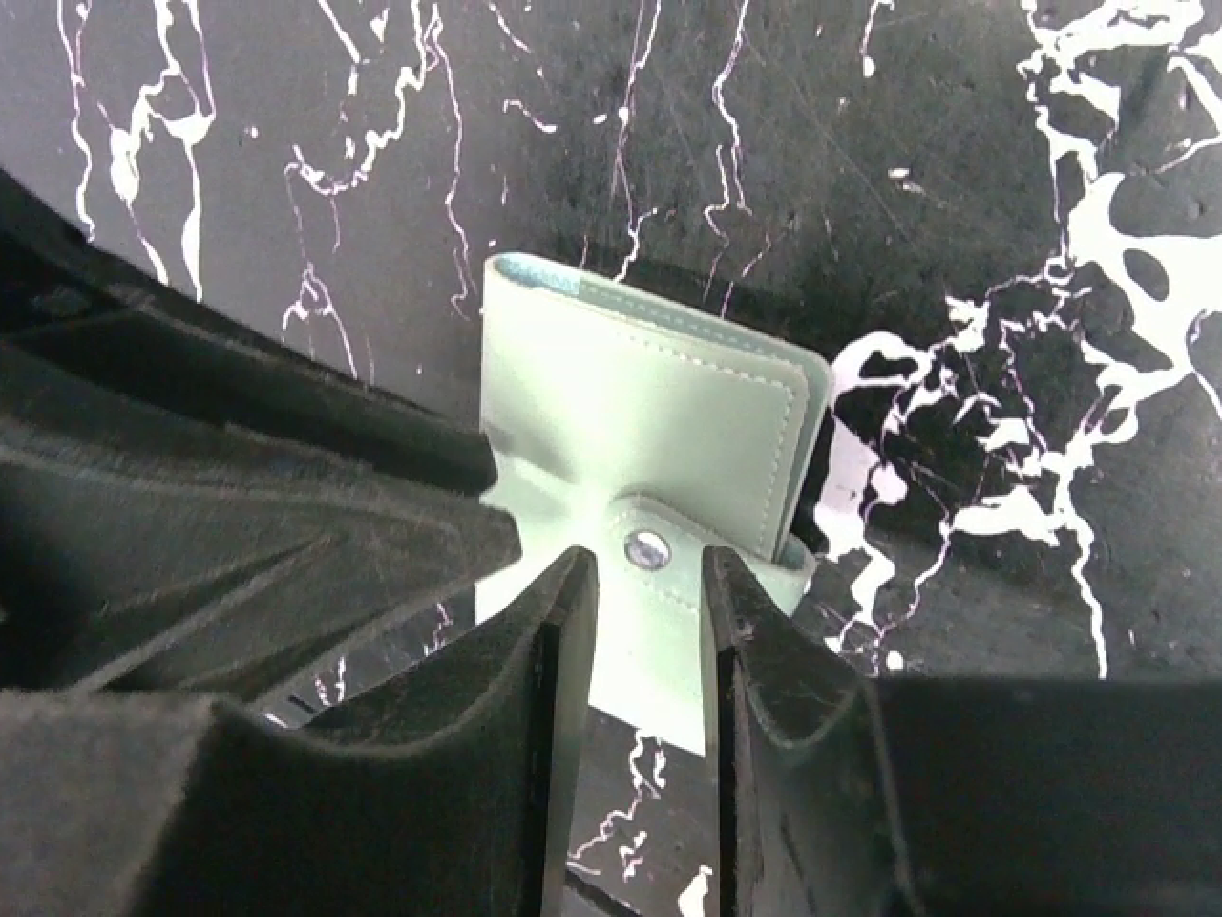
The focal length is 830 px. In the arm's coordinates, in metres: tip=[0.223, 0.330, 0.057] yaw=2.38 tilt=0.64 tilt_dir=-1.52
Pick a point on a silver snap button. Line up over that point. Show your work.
Silver snap button: pixel (648, 553)
Spot straight below the gripper: (705, 506)
Offset right in the image ≈ -0.012 m
Offset up in the image ≈ -0.012 m
Image right, in the arm's axes = (cos(yaw), sin(yaw)) = (cos(2.38), sin(2.38)) = (-0.724, 0.690)
Image up, in the arm's axes = (-sin(yaw), cos(yaw)) = (-0.690, -0.724)
Move = offset right * image right + offset up * image up = -0.012 * (-0.724, 0.690) + (-0.012) * (-0.690, -0.724) = (0.017, 0.000) m
New position = tip + move = (0.223, 0.330) + (0.017, 0.000) = (0.240, 0.330) m
Length of the move = sqrt(0.017^2 + 0.000^2) = 0.017 m
Lined up before the move (within 0.02 m)? 0.017 < 0.02, so yes
